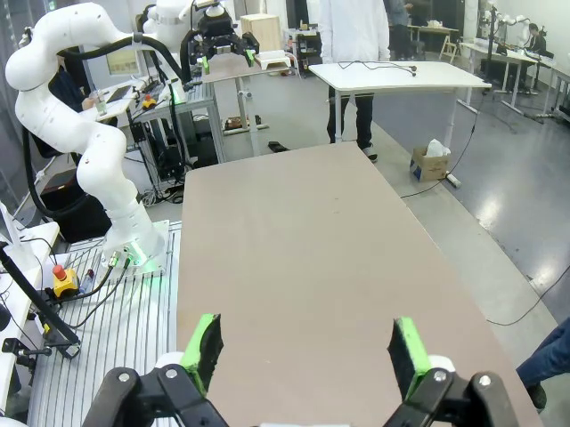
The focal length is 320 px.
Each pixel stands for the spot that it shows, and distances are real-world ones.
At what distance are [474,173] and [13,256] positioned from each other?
3.055 meters

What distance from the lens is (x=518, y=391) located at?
15.80 inches

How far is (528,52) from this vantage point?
138.40 inches

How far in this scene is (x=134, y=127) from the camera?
2120 mm

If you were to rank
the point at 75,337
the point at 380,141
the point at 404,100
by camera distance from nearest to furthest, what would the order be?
the point at 75,337
the point at 380,141
the point at 404,100

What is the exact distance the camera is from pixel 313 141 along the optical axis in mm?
2958

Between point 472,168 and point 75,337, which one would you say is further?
point 472,168

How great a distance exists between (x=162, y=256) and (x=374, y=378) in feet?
2.383

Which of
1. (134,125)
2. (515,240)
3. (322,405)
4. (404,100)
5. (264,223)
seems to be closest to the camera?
(322,405)

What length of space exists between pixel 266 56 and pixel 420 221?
159.1 cm

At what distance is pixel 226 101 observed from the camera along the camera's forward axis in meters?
3.867

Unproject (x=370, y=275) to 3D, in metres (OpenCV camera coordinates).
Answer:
(0.183, 0.109, 0.657)

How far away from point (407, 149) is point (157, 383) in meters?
3.042

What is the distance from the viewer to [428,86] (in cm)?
167.3

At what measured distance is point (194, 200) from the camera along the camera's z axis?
0.924m

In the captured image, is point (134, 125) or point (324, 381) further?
point (134, 125)

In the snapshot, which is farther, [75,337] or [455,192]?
[455,192]

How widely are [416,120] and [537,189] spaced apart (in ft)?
5.233

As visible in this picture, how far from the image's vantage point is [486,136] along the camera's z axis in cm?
294.2

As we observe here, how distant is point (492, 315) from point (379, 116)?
2.679 metres

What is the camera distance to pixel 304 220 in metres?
0.814

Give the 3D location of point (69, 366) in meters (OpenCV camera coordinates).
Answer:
(-0.583, 0.383, 0.664)

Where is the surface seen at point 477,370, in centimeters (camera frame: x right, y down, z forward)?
(34.4, 26.1, 45.5)
